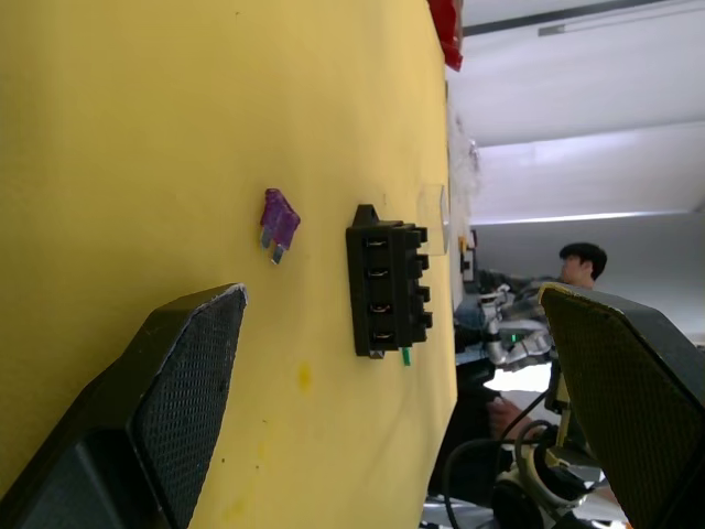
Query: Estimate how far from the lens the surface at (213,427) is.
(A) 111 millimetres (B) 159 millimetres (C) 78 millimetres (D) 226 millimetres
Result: C
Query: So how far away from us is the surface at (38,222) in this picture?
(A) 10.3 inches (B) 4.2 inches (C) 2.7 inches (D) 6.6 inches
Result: C
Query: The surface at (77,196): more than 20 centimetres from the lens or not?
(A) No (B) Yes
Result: A
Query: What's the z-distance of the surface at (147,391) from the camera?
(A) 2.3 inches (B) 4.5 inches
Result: A
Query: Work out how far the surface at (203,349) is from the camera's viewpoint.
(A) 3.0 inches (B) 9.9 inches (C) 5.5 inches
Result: A
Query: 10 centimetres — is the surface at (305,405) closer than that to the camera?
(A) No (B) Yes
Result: A
